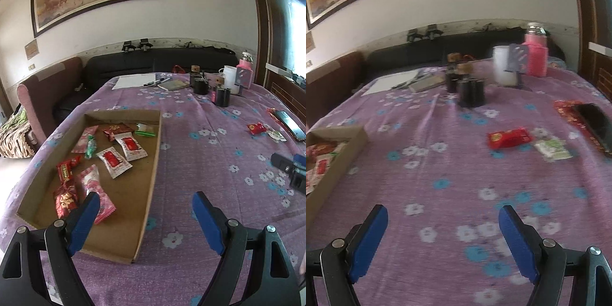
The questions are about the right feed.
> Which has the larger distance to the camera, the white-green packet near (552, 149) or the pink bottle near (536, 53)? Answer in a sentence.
That would be the pink bottle.
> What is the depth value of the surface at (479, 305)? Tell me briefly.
11.1 centimeters, roughly.
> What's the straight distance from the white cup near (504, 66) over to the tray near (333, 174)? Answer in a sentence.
My estimate is 45.9 centimeters.
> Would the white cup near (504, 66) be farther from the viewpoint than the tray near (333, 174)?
Yes
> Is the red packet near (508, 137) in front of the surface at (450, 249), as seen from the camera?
No
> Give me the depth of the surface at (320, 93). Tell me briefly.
Depth: 112.2 centimeters.
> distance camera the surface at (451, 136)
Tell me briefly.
30.5 centimeters.
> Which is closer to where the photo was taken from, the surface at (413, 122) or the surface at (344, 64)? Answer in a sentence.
The nearer one is the surface at (413, 122).
